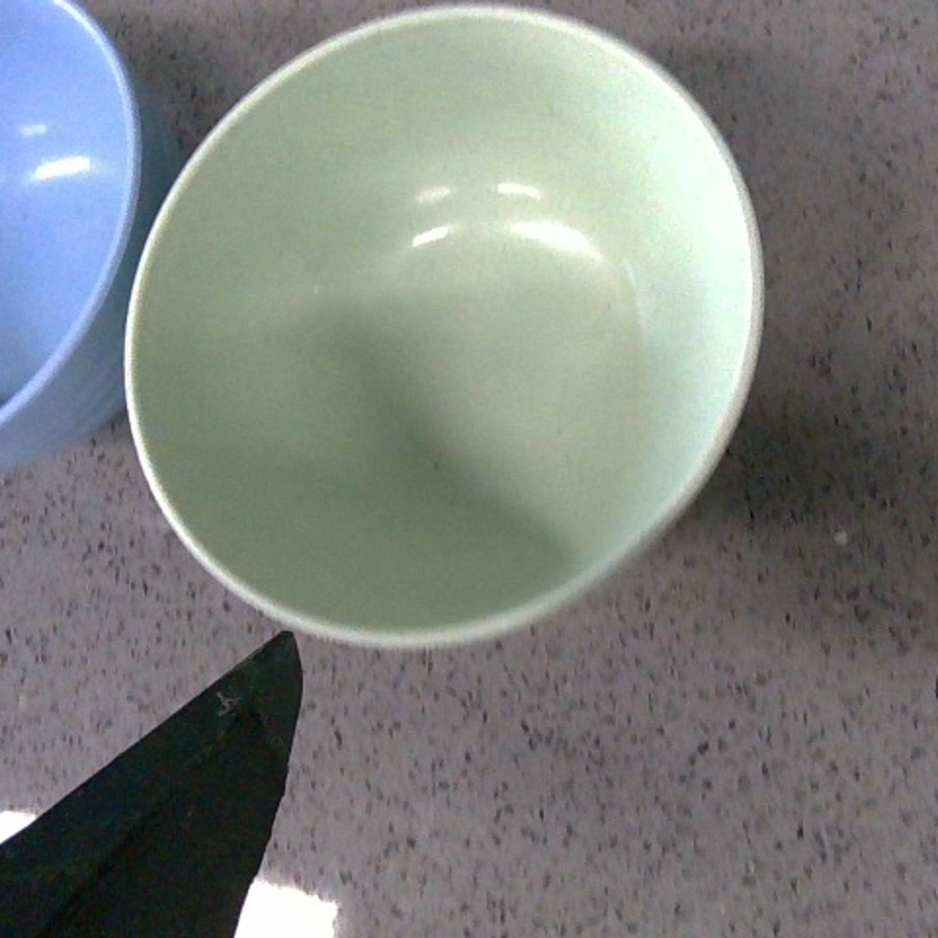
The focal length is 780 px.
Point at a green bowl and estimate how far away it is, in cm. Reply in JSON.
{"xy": [440, 323], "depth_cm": 21.3}
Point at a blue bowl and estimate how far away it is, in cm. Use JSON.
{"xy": [0, 225], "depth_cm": 24.4}
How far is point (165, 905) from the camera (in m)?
0.07
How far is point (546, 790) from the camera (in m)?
0.19
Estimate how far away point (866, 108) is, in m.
0.20
